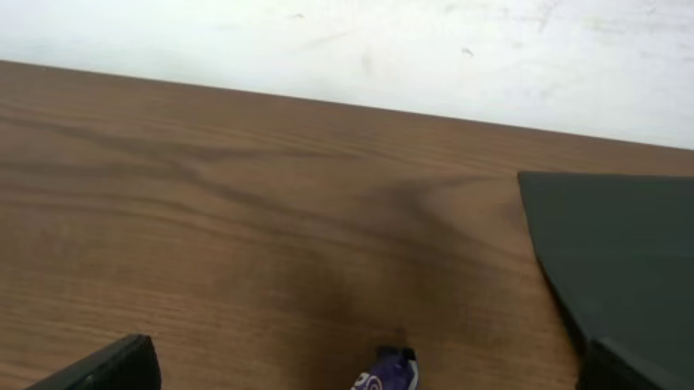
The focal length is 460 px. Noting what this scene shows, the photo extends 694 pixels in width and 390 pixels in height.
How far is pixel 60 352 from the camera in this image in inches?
11.43

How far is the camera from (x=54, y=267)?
1.073ft

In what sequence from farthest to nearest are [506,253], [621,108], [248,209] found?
1. [621,108]
2. [248,209]
3. [506,253]

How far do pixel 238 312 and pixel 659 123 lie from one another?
0.406m

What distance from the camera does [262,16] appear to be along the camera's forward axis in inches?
16.42

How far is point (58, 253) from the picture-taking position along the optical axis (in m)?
0.333

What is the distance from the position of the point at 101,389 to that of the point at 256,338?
0.226 m

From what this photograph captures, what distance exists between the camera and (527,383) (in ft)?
0.907

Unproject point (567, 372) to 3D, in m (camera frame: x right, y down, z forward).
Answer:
(0.138, 0.111, 0.280)

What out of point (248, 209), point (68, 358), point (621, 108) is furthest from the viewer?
point (621, 108)

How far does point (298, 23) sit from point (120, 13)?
0.175 metres

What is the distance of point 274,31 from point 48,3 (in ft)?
0.732

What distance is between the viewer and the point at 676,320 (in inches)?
11.62

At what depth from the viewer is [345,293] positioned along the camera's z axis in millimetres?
314

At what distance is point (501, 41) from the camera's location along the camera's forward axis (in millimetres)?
392

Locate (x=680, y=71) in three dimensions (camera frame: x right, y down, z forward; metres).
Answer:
(0.285, -0.106, 0.378)

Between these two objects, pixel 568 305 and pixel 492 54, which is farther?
pixel 492 54

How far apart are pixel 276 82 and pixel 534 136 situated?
0.255m

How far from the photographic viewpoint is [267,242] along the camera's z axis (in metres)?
0.340

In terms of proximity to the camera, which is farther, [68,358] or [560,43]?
[560,43]

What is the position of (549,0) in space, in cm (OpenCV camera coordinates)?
(16.1, -15.5, 35.9)

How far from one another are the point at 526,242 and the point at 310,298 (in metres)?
0.166

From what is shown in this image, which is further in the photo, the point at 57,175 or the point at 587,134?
the point at 587,134
